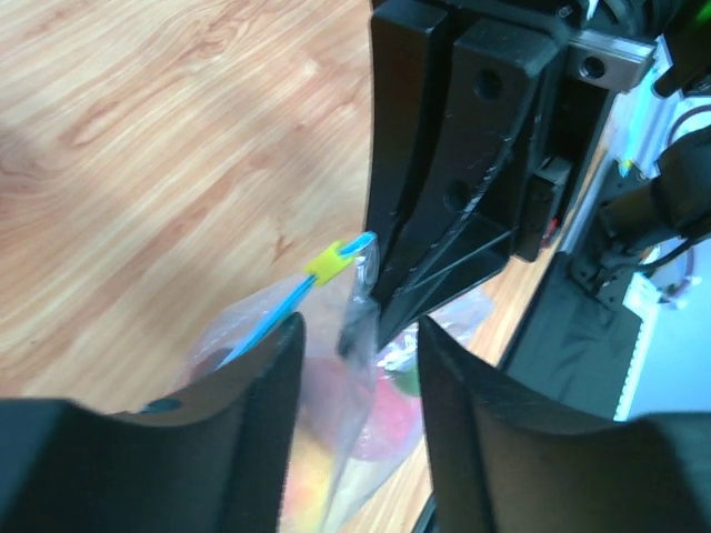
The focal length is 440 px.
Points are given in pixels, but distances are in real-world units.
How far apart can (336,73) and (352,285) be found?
1.025 feet

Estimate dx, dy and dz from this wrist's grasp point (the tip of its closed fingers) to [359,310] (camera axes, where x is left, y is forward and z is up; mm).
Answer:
(0, 4, 6)

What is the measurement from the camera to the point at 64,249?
10.91 inches

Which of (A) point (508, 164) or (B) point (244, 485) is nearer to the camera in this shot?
(B) point (244, 485)

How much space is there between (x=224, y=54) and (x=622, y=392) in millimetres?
472

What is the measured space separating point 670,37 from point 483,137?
0.447 feet

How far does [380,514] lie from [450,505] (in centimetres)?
23.7

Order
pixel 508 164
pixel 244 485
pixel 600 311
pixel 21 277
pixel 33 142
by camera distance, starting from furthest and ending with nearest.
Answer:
pixel 600 311 → pixel 33 142 → pixel 21 277 → pixel 508 164 → pixel 244 485

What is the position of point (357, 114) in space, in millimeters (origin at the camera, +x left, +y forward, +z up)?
(5, 395, 141)

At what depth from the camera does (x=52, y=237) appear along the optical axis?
0.908 feet

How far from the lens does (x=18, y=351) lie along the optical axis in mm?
253

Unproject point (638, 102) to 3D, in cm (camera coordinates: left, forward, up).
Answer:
(-35.5, 55.3, 21.6)

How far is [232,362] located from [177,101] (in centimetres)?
30.0

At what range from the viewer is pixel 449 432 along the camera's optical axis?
0.10 metres

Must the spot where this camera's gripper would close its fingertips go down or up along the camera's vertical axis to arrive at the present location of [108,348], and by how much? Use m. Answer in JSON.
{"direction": "down", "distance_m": 0.029}

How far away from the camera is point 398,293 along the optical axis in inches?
5.82

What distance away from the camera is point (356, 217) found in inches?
14.29

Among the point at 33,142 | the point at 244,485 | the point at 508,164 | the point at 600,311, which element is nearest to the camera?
the point at 244,485

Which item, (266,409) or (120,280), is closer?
(266,409)

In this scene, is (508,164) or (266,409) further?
(508,164)

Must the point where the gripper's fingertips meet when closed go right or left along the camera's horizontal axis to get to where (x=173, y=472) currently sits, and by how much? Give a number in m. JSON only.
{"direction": "left", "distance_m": 0.021}

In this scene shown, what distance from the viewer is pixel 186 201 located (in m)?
0.32

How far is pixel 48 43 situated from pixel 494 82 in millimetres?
353

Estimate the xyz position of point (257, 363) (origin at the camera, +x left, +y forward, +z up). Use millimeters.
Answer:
(25, 101, -22)

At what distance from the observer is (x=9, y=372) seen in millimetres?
249

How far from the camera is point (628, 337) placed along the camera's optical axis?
0.43 metres

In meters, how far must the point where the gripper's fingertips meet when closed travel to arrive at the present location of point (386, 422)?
0.08
